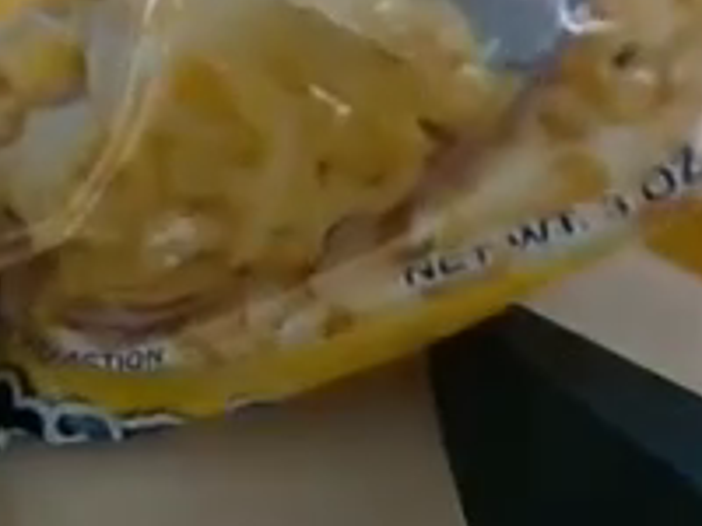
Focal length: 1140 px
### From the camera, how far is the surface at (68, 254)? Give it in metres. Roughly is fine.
0.09 metres

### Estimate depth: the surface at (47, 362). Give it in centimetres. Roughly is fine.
9 centimetres

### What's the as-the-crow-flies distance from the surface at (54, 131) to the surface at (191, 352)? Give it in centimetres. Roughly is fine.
2 centimetres

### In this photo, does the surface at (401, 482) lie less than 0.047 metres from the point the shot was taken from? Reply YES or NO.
NO

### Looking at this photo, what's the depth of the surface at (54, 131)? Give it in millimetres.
83 millimetres

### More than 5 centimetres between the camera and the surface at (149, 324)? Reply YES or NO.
YES

